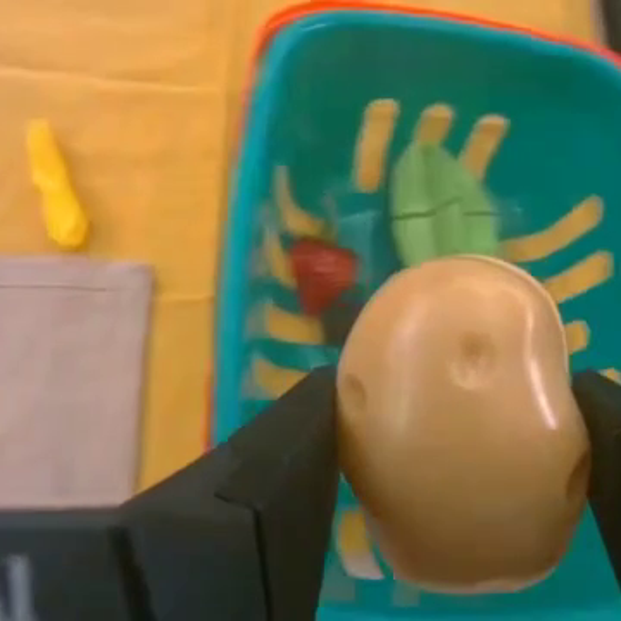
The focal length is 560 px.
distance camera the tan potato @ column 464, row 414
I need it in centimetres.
It's about 8.7 cm away.
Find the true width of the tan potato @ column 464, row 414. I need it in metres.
0.040 m, roughly.
